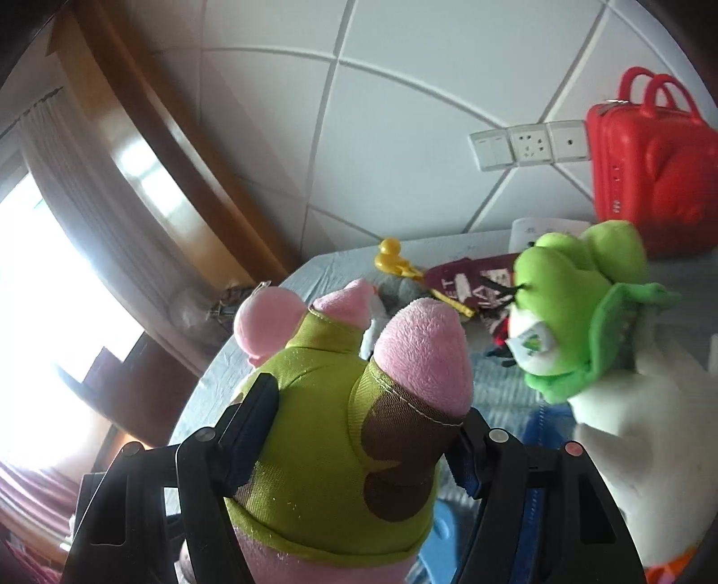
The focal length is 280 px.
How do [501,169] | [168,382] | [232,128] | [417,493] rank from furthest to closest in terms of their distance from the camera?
[168,382] → [232,128] → [501,169] → [417,493]

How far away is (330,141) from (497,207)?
41.7 cm

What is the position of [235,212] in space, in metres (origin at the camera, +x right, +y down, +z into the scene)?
(-0.344, -0.278, 0.723)

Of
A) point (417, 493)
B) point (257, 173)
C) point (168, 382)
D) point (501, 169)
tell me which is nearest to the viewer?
point (417, 493)

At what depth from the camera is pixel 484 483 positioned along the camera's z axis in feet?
0.20

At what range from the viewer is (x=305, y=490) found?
0.258ft

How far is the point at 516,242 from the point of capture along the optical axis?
1.387 feet

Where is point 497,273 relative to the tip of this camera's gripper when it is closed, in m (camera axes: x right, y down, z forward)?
(0.151, -0.073, 0.133)

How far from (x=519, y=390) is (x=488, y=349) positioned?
75mm

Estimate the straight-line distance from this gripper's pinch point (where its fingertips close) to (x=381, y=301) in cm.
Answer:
30.4

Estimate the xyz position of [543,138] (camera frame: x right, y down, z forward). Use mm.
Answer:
(363, -323, 360)

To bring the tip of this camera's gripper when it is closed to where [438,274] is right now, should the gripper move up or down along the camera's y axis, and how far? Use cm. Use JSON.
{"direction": "up", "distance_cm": 7.8}

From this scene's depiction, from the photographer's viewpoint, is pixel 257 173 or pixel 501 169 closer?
pixel 501 169

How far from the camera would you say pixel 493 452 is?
2.71 inches

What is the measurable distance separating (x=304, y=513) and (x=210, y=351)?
1603mm

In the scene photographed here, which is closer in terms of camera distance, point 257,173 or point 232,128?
point 232,128

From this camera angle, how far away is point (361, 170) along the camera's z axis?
606 millimetres

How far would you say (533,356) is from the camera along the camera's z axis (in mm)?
191

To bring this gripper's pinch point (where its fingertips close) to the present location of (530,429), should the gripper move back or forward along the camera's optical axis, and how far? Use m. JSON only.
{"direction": "forward", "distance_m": 0.094}

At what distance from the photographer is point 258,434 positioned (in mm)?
86

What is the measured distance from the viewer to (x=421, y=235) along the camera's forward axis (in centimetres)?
68.6

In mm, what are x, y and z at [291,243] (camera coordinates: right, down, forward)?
(-209, -214, 896)

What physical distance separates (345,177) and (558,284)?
584 mm

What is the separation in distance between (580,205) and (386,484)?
2.144ft

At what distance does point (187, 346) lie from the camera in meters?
1.35

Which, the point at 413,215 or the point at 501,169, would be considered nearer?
the point at 501,169

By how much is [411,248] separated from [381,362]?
529mm
